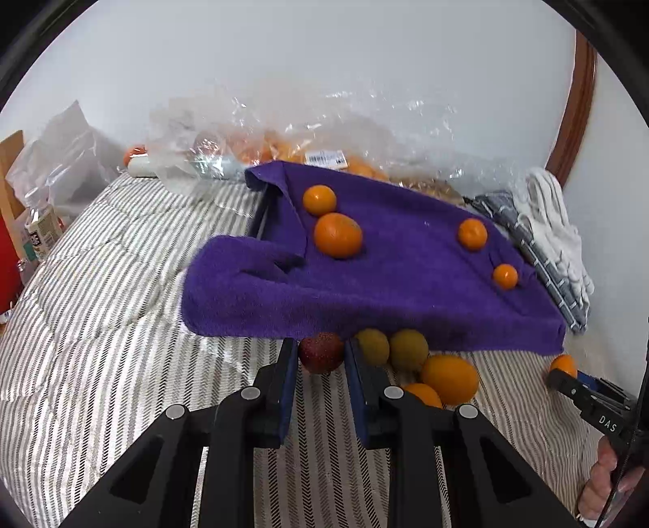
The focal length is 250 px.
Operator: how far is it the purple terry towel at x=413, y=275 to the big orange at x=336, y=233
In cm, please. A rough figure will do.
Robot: 8 cm
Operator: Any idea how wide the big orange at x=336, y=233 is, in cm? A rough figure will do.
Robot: 4 cm
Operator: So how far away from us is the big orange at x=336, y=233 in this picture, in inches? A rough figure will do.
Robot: 8 in
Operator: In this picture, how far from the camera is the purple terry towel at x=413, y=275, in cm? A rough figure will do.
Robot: 22 cm
